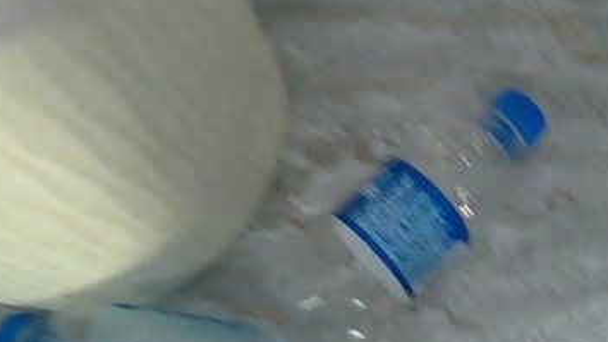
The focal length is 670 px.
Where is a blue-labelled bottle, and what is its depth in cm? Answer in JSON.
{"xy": [413, 217], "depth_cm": 29.9}
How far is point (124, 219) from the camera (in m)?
0.287
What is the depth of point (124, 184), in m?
0.272
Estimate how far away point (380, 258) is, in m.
0.293
